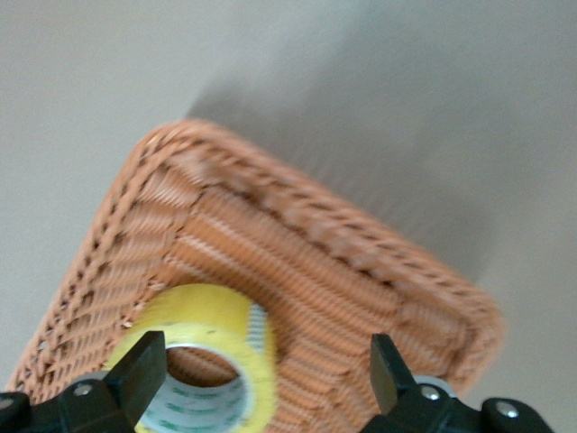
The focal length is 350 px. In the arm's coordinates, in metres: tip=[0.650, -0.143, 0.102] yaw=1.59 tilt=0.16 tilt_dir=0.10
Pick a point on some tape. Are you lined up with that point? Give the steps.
Tape: at (211, 317)
Spot straight below the gripper: (275, 269)
Offset right in the picture ≈ -0.039 m
Offset up in the picture ≈ -0.012 m
Picture right, in the arm's axes = (cos(yaw), sin(yaw)) = (cos(1.59), sin(1.59)) = (-0.019, 1.000)
Picture up, in the arm's axes = (-sin(yaw), cos(yaw)) = (-1.000, -0.019)
Move = offset right × picture right + offset up × picture up = -0.039 × (-0.019, 1.000) + (-0.012) × (-1.000, -0.019) = (0.013, -0.039) m
New position = tip + move = (0.650, -0.143) + (0.013, -0.039) = (0.663, -0.182) m
Length of the move = √(0.013² + (-0.039)²) = 0.041 m
Lined up (within 0.02 m)? 0.041 ≥ 0.02, so no
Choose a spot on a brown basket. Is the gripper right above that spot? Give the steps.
Brown basket: at (201, 207)
Spot straight below the gripper: (275, 269)
Offset right in the picture ≈ -0.051 m
Offset up in the picture ≈ 0.049 m
Picture right, in the arm's axes = (cos(yaw), sin(yaw)) = (cos(1.59), sin(1.59)) = (-0.019, 1.000)
Picture up, in the arm's axes = (-sin(yaw), cos(yaw)) = (-1.000, -0.019)
Move = offset right × picture right + offset up × picture up = -0.051 × (-0.019, 1.000) + 0.049 × (-1.000, -0.019) = (-0.048, -0.052) m
New position = tip + move = (0.650, -0.143) + (-0.048, -0.052) = (0.602, -0.195) m
Length of the move = √((-0.048)² + (-0.052)²) = 0.071 m
Lined up (within 0.02 m)? 0.071 ≥ 0.02, so no
